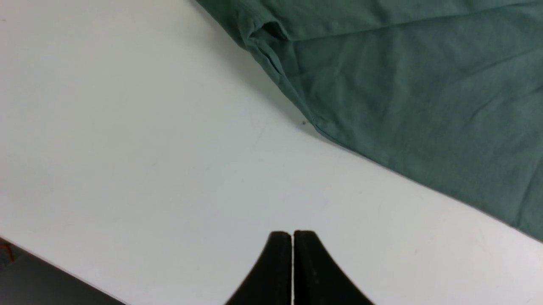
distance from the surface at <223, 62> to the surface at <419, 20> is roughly sixteen centimetres
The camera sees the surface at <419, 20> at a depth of thirty centimetres.
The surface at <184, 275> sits twenty-nine centimetres from the camera.
